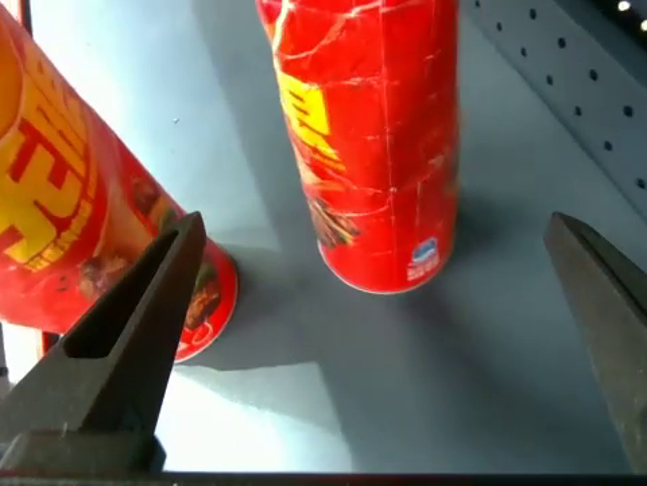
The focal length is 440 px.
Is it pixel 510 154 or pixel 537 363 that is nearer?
pixel 537 363

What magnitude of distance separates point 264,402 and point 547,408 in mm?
125

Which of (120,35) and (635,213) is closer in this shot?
(635,213)

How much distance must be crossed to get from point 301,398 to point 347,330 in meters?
0.038

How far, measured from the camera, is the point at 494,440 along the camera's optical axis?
184 mm

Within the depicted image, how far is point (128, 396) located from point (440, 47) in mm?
88

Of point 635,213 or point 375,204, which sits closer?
point 375,204

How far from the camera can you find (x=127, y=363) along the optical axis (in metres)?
0.081

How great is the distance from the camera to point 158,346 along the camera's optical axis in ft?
0.309

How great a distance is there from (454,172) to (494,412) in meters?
0.112

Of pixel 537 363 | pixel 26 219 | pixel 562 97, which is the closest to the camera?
pixel 26 219

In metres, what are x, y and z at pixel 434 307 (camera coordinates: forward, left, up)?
(0.212, -0.054, -0.031)

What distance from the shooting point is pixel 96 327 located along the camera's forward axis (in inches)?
3.41

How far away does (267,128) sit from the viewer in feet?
0.899

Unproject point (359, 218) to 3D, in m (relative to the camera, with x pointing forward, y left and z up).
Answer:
(0.145, -0.012, 0.008)

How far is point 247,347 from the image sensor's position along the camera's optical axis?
0.215 meters

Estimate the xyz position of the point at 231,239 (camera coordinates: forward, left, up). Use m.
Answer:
(0.243, 0.050, 0.002)

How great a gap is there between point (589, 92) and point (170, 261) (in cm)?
22.1

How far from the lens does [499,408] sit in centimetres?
18.9

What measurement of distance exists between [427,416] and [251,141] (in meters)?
0.184

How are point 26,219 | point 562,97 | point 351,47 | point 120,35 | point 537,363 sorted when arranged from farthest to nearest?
point 120,35 → point 562,97 → point 537,363 → point 26,219 → point 351,47

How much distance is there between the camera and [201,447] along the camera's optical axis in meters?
0.198

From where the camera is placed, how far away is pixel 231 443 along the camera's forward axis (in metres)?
0.198
